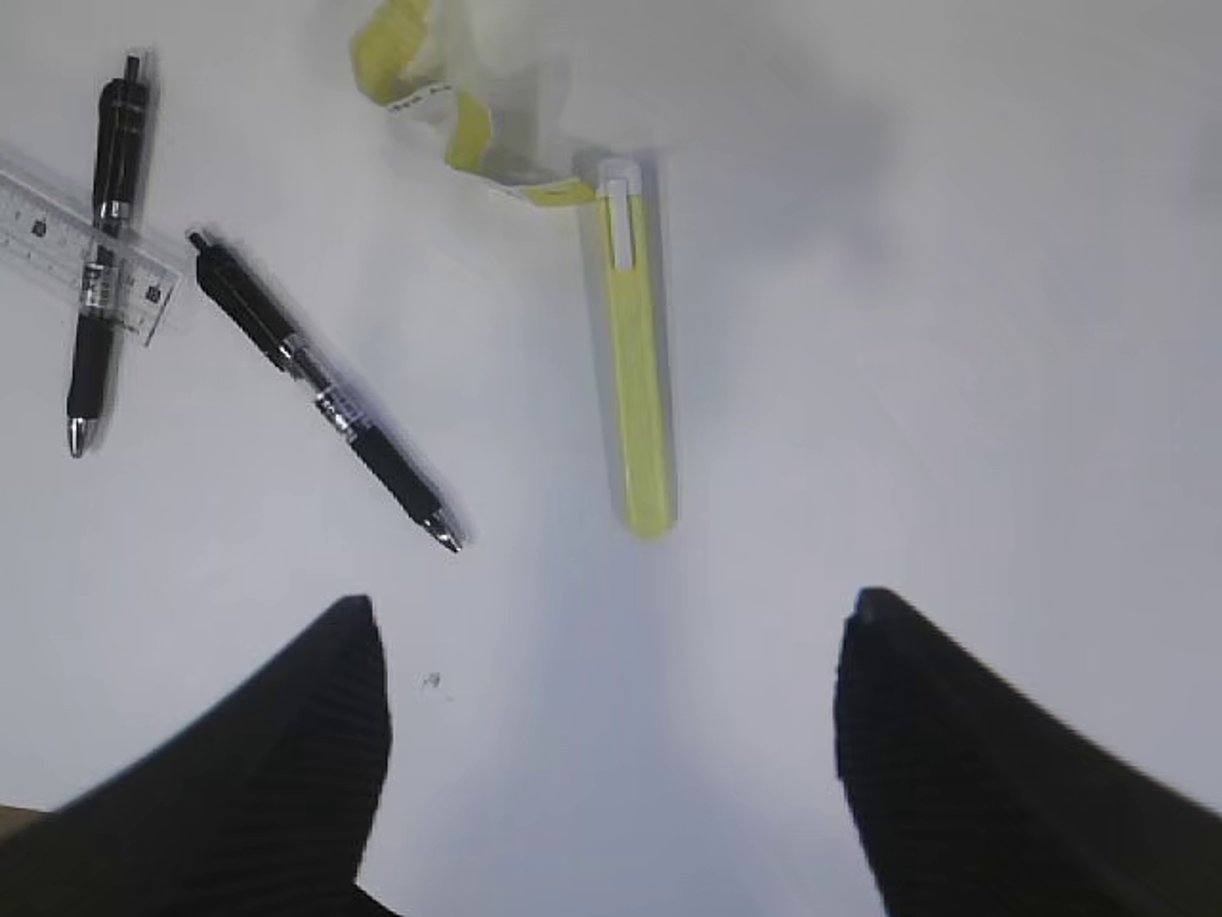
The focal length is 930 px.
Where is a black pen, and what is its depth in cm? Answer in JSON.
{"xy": [222, 277], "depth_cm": 33.5}
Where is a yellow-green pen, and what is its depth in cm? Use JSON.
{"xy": [621, 186], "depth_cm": 30.7}
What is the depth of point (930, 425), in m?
0.312
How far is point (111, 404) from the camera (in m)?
0.357
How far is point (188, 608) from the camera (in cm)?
36.1
